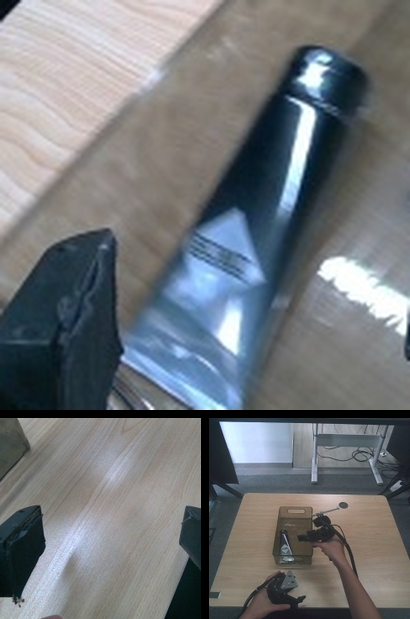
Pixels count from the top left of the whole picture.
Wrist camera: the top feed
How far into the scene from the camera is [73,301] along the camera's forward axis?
7.9 cm

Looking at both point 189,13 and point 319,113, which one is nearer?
point 319,113

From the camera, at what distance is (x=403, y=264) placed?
0.235 m

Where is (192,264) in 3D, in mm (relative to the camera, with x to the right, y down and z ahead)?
(-5, 23, 245)

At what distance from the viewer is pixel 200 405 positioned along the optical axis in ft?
0.752

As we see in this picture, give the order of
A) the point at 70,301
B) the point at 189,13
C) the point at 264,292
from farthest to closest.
the point at 189,13 > the point at 264,292 > the point at 70,301

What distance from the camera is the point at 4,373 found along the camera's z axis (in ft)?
0.230

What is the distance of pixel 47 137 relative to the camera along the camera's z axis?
351mm

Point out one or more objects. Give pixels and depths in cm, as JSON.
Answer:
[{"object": "black tube", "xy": [255, 235], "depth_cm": 23.5}]

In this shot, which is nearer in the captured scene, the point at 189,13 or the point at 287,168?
the point at 287,168

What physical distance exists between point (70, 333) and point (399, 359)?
17.4cm

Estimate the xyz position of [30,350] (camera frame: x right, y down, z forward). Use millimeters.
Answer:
(-19, 16, 69)

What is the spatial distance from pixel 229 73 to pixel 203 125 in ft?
0.075

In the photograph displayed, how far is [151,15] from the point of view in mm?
366

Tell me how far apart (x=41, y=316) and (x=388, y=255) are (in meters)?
0.187

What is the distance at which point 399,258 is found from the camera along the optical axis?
0.237 meters

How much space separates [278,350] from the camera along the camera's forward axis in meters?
0.237

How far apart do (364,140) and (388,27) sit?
0.061 m
